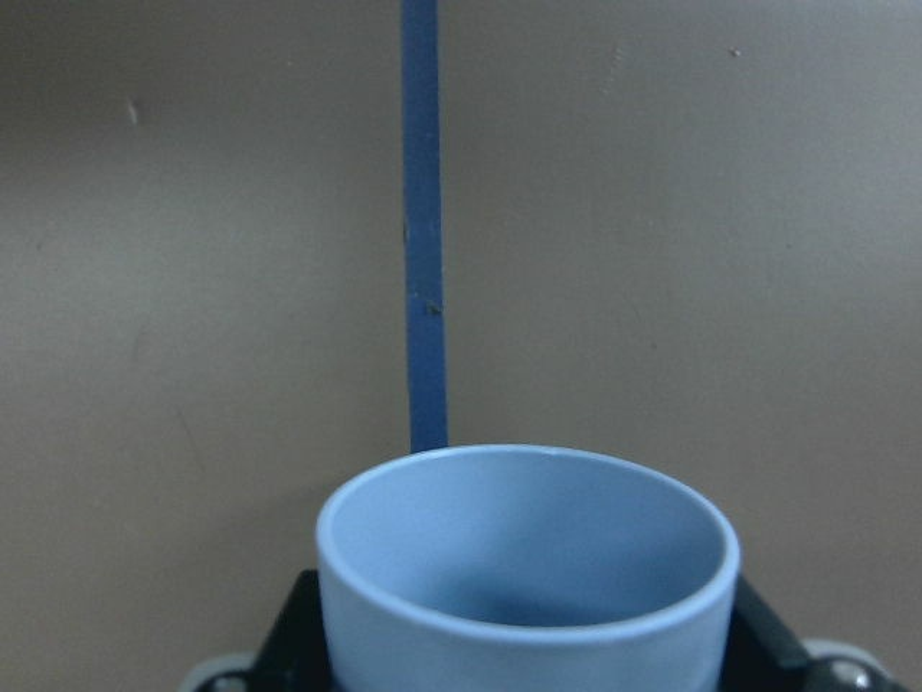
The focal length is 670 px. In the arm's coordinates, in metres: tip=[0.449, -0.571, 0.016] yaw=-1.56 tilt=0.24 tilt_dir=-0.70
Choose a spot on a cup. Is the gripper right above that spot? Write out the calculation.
Cup: at (487, 568)
Where the gripper would land: (513, 589)
Error right in the image ~ -0.006 m
Error up in the image ~ 0.005 m
Image right, in the arm's axes = (cos(yaw), sin(yaw)) = (cos(-1.56), sin(-1.56)) = (0.011, -1.000)
Image up, in the arm's axes = (-sin(yaw), cos(yaw)) = (1.000, 0.011)
Move = error right * image right + error up * image up = -0.006 * (0.011, -1.000) + 0.005 * (1.000, 0.011) = (0.005, 0.006) m
New position = tip + move = (0.449, -0.571) + (0.005, 0.006) = (0.454, -0.565) m
Distance to move = sqrt(0.005**2 + 0.006**2) = 0.008 m
Lined up (within 0.02 m)? 0.008 < 0.02, so yes
